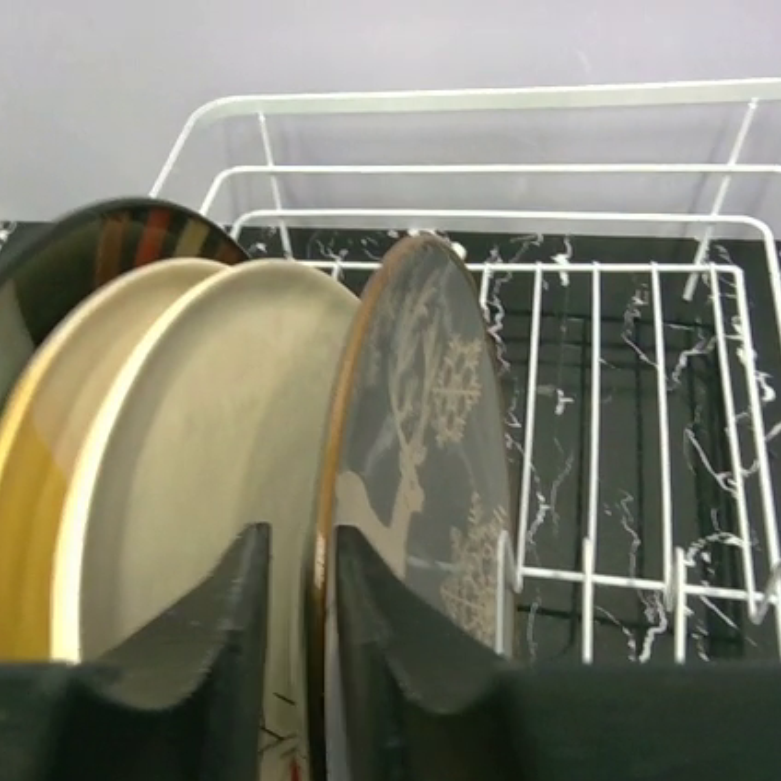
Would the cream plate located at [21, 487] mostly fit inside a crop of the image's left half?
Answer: Yes.
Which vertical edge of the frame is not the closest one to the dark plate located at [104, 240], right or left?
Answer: Right.
